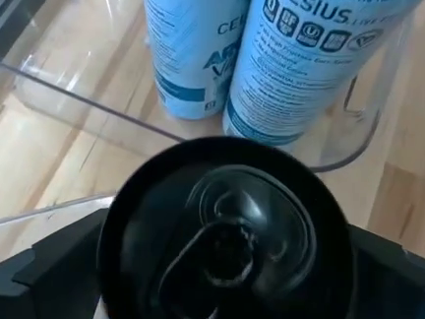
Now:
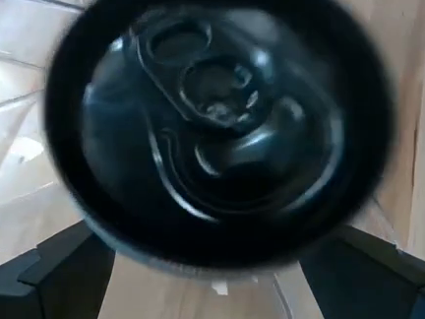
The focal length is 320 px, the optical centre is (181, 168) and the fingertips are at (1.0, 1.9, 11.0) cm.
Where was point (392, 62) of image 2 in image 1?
[415, 159]
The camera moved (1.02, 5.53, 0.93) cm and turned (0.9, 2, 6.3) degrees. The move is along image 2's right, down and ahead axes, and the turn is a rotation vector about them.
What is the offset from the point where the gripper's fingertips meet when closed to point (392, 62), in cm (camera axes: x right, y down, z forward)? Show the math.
In image 1: (415, 159)
Lens distortion: small
Corrected for the turn = (415, 159) rotated by (-0.9, -2, -6.3) degrees = (396, 140)
Disparity in y = 140 - 62 = 78 px
Pixels from centre = 140 - 168 = -28 px
Depth = (focal length × move down - pixels from centre × move ahead) / disparity = (320 × 5.53 - (-28) × 0.93) / 78 = (1769.6 - (-26.04)) / 78 = 1795.64 / 78 = 23.0 cm
Right of the camera ≈ 15.3 cm
Down from the camera ≈ -7.8 cm
Offset = (right, down, depth) - fingertips = (15.3, -7.8, 23.0) - (1.0, 1.9, 11.0) = (14.3, -9.7, 12.0) cm
Between the fingers? no
